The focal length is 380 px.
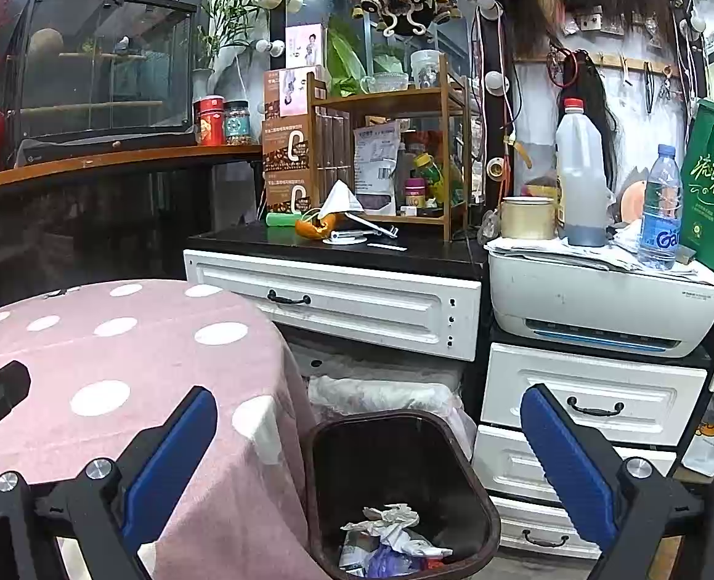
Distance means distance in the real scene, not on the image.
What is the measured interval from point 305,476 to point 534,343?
44.0 cm

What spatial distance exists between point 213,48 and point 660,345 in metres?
1.58

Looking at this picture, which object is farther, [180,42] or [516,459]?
[180,42]

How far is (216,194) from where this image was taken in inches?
58.20

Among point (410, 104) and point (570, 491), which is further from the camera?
point (410, 104)

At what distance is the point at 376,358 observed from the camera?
89.5cm

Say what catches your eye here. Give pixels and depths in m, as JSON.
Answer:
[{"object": "small bamboo shelf", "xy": [393, 156], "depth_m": 0.839}, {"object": "white printer", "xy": [608, 305], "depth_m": 0.479}, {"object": "black-topped desk", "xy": [332, 249], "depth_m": 0.750}]

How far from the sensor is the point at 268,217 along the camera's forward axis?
3.463 feet

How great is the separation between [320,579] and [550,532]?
64.9 cm

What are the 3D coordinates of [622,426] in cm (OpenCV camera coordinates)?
(48.8, 25.6, 54.3)

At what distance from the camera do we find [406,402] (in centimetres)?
70.8

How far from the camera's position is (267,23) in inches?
42.93

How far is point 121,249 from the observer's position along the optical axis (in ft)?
4.80

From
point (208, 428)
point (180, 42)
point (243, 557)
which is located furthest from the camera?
point (180, 42)

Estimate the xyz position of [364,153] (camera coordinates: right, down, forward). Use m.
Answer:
(0.017, -0.337, 0.899)

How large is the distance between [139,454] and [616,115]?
1063 mm

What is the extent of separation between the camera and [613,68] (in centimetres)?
67.2

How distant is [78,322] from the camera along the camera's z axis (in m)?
0.50
